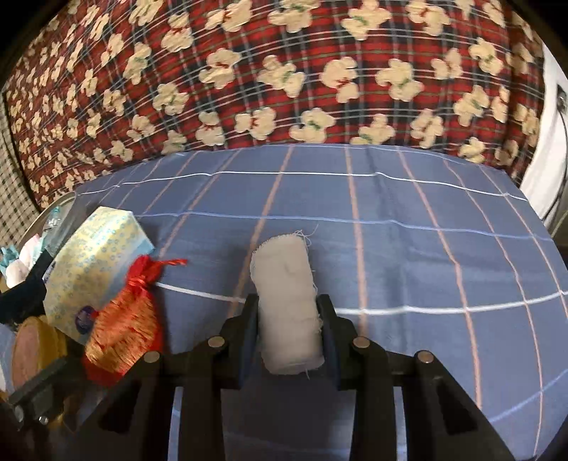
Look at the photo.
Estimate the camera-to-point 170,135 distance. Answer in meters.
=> Around 0.344m.
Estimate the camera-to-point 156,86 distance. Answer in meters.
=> Around 0.258m.
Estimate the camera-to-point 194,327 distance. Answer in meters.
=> Around 0.137m.
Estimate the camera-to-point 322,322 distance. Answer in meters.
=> Around 0.097m.
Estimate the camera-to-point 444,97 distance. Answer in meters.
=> Around 0.222m.
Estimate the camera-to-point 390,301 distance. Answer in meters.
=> Around 0.137m.
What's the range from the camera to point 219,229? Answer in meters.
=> Around 0.206m.
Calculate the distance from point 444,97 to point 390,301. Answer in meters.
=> Around 0.346m, point to point.
